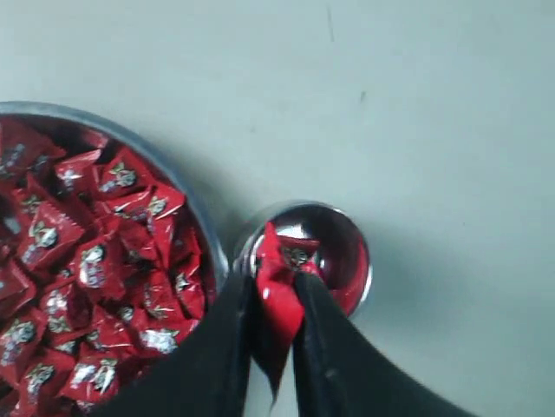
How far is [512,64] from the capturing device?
325 millimetres

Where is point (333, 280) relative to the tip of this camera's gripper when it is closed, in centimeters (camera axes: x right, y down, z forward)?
(3.5, 2.2, 13.6)

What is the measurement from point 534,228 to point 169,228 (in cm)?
25.9

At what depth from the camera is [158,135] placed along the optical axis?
28.6cm

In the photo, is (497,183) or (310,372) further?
(497,183)

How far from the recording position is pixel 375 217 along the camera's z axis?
0.30m

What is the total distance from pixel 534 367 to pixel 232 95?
0.29 metres

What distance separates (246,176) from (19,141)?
13.5cm

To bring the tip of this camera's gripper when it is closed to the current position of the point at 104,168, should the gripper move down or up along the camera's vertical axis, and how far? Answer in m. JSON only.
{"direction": "up", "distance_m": 0.045}

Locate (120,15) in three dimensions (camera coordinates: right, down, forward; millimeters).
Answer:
(-105, -118, 290)

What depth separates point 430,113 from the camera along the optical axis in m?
0.31

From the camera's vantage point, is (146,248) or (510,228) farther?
(510,228)

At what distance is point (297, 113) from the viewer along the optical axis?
11.78 inches

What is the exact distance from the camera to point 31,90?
278mm

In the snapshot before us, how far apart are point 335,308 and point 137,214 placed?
19.2cm

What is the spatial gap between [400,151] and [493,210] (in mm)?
81

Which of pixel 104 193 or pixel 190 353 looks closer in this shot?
pixel 190 353

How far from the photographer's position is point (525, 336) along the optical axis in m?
0.31

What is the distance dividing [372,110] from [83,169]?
19.6cm

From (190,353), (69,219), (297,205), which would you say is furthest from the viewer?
(69,219)

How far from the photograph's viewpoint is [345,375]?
7.1cm

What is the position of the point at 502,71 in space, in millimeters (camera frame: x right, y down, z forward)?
(169, -89, 323)

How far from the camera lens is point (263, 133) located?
11.61 inches

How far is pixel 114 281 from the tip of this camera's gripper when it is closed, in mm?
150

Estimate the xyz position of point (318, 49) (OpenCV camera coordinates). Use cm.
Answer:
(3.0, -10.1, 30.6)

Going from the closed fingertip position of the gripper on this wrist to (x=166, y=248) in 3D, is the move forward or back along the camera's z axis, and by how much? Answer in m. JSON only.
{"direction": "forward", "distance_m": 0.129}

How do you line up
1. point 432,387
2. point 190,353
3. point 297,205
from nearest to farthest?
point 190,353
point 297,205
point 432,387
